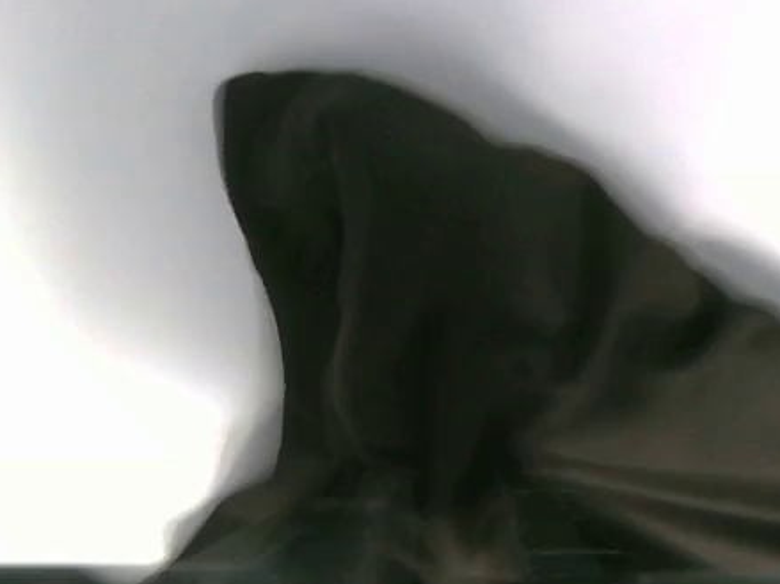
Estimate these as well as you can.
[INFO] gap fingertips the bunched black cloth at (466, 375): 35 millimetres.
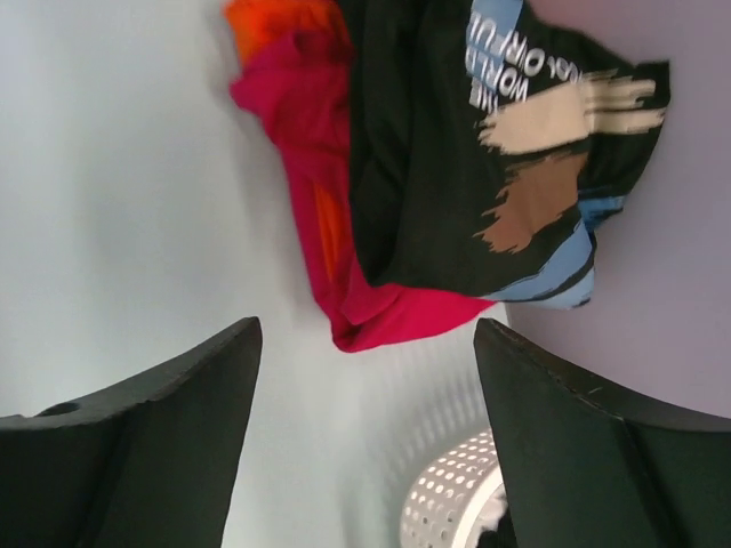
[INFO] gap fingertips the black shirt at (434, 148): 109 millimetres.
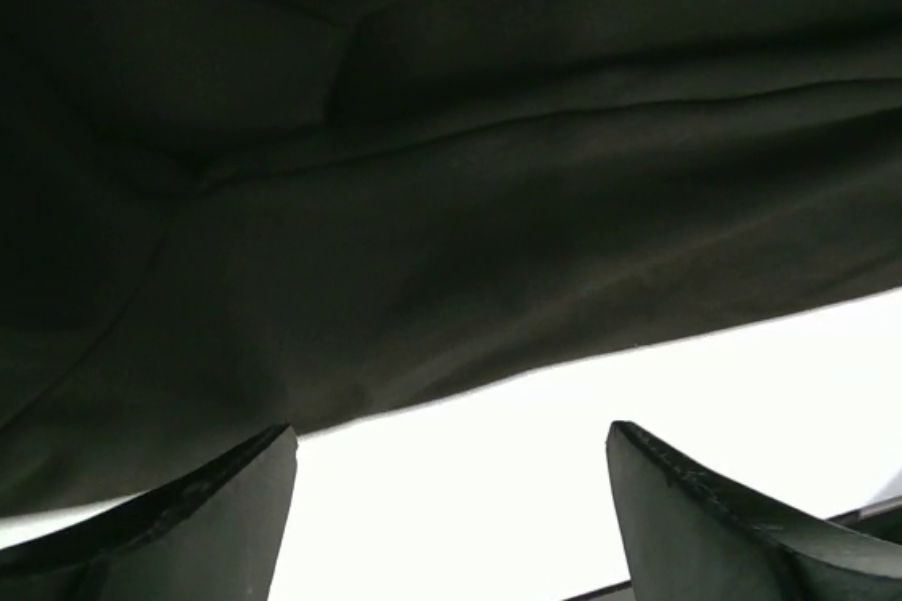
[INFO] gap fingertips the black cloth at (466, 195): 55 millimetres.
